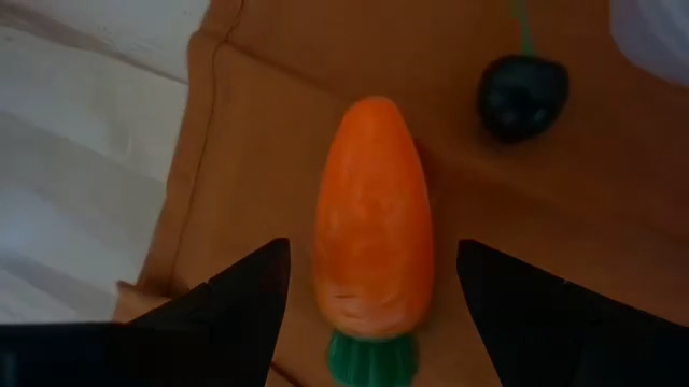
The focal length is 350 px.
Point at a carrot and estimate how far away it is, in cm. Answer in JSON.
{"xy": [375, 258], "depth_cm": 9.8}
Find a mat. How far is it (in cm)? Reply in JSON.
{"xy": [603, 184], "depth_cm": 10.0}
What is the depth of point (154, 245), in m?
0.170
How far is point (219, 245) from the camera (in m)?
0.155
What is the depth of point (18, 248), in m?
0.215
